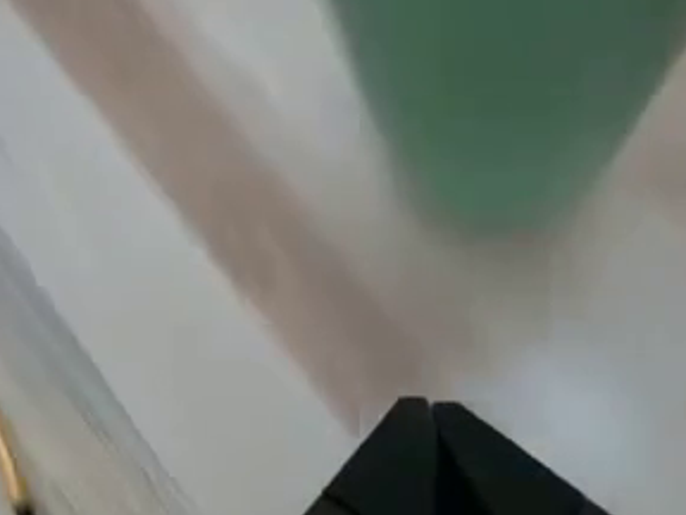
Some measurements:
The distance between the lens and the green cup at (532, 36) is 11.5 centimetres.
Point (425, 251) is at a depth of 21.6 centimetres.
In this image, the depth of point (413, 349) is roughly 20.6 centimetres.
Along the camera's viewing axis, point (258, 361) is 21.1 centimetres out.
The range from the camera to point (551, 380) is 19.8 centimetres.
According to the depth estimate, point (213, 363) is 21.3 centimetres from the camera.
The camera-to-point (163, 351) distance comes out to 21.6 centimetres.
